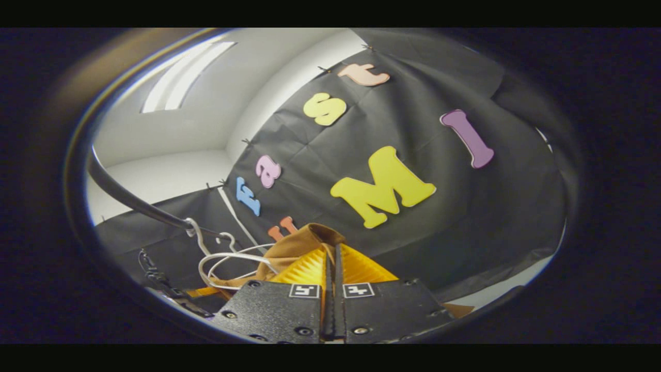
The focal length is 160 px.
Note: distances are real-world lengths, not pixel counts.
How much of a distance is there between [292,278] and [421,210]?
1.737ft

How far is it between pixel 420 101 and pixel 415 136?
0.159 metres

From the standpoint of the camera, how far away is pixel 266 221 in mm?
932

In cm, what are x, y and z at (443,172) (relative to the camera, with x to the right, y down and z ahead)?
(36.4, -9.4, 39.6)

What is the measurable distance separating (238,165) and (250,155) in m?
0.155

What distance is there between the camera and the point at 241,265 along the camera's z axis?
0.823 m

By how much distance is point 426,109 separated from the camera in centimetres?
34.0

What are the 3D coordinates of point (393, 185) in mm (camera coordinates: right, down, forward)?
(212, -51, 502)

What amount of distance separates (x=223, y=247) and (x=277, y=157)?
0.796m

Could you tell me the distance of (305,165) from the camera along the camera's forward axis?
655 mm

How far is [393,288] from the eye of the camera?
63 mm

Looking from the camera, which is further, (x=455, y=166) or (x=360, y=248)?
(x=360, y=248)

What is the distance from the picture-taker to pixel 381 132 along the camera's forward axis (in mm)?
452

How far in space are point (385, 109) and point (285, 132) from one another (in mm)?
472

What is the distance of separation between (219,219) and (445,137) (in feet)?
4.359

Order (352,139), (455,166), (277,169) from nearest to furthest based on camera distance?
(455,166)
(352,139)
(277,169)

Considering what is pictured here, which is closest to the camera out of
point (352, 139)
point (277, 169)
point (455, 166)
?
point (455, 166)

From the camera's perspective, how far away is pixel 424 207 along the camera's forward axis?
476 mm

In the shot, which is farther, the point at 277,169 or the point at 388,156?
the point at 277,169

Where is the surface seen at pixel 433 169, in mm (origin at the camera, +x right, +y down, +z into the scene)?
(329, -105, 413)

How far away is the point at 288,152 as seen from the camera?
26.85 inches

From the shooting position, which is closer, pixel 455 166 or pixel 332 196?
pixel 455 166

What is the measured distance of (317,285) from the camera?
0.072 meters
